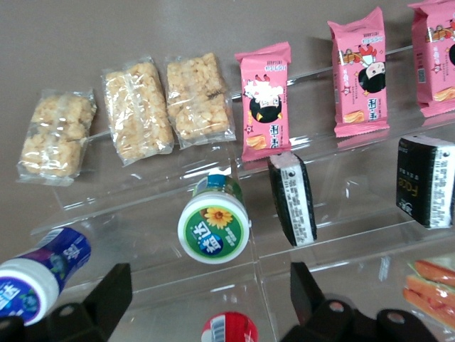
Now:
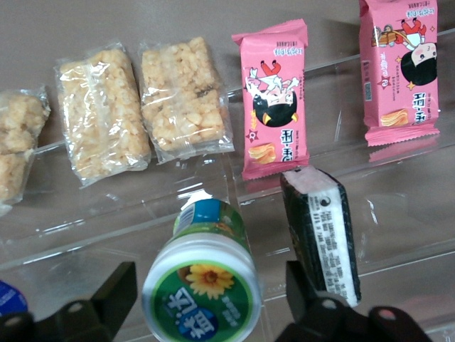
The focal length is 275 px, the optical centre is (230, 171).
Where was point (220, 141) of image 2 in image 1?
[225, 132]
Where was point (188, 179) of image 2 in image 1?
[200, 161]
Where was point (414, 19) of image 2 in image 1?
[368, 45]
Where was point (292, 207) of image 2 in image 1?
[272, 178]
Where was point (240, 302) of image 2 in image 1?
[236, 231]
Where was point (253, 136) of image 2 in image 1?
[249, 129]
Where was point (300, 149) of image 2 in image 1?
[284, 139]
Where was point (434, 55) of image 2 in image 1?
[383, 70]
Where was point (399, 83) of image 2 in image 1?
[357, 91]
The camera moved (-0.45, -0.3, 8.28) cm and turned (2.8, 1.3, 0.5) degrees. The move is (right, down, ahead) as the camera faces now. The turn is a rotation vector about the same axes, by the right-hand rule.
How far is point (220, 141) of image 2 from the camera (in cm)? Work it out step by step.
Same point in image 1: (225, 132)
Lens distortion: small
With the camera's turn undone = (225, 132) rotated by (-2.8, -1.3, -0.5) degrees = (219, 146)
Shift in y = 146 - 141 = 5 px, too small to triangulate
Depth ≈ 22.1 cm
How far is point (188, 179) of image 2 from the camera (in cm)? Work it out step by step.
Same point in image 1: (200, 161)
Lens distortion: small
With the camera's turn undone = (200, 161) rotated by (-2.8, -1.3, -0.5) degrees = (194, 175)
Shift in x = 194 - 188 = 6 px, too small to triangulate
Depth ≈ 28.2 cm
